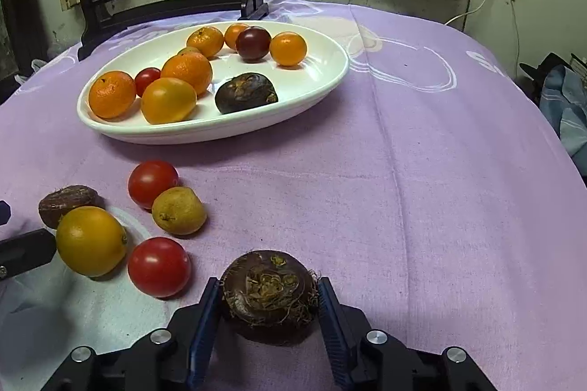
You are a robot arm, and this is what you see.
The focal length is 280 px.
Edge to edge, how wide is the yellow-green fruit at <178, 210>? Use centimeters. 2.5 centimeters
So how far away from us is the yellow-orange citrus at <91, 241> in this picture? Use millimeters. 115 millimeters
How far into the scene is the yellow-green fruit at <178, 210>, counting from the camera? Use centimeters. 13.3 centimeters
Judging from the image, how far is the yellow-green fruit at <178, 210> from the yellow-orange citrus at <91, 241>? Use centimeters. 4.8 centimeters
